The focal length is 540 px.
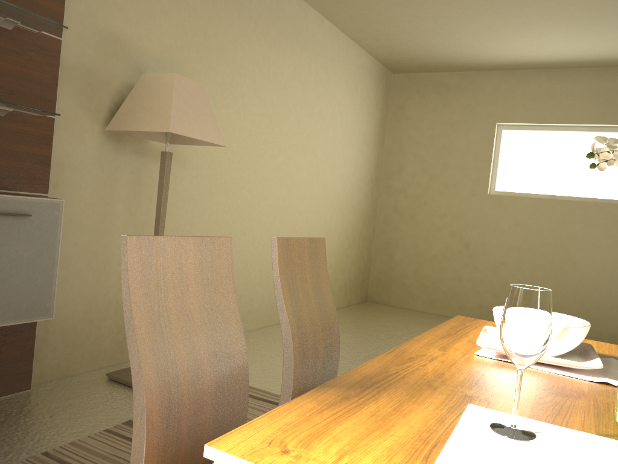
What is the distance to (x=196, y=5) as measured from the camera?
12.0 ft

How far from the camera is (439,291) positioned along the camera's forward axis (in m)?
6.62

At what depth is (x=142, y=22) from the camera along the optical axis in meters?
3.27

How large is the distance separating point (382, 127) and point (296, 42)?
90.7 inches

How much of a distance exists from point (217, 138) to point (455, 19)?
2909mm

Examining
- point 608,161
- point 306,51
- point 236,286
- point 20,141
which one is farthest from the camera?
point 306,51

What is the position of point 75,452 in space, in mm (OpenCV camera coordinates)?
(-973, 918, 2227)

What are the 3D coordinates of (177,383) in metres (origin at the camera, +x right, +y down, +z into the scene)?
(-0.28, 0.32, 1.14)

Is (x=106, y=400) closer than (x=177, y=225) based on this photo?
Yes

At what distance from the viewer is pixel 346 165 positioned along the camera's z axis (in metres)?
6.05

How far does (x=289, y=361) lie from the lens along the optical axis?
1572mm

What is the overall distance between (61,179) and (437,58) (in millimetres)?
4605

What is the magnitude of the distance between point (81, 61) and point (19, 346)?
5.09 feet

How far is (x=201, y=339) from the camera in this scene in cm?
123

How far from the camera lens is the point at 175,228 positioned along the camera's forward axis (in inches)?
147

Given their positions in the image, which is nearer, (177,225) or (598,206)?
(177,225)

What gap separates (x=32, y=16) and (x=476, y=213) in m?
5.23

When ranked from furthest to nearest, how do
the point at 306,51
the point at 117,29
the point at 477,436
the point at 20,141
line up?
the point at 306,51, the point at 117,29, the point at 20,141, the point at 477,436

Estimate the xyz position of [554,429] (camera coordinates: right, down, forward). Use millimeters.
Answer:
(403, 324, 878)

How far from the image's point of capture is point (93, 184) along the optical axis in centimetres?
310

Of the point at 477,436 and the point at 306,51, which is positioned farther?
the point at 306,51

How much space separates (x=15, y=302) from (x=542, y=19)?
15.1ft

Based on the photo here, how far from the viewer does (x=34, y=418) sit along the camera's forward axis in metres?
2.51
